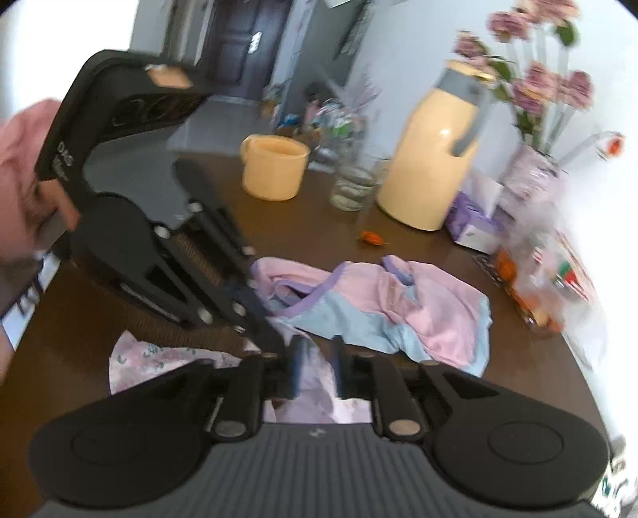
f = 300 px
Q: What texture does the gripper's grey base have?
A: It has fine parallel ridges.
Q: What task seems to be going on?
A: Handling or folding small cloths
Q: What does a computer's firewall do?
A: Filters network traffic
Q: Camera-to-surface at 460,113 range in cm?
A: 39 cm
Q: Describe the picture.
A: Black robotic grippers reach over a dark brown table with pink, blue and patterned cloths, a yellow mug, a glass, a pale yellow jug and flowers.
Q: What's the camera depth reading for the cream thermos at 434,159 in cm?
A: 44 cm
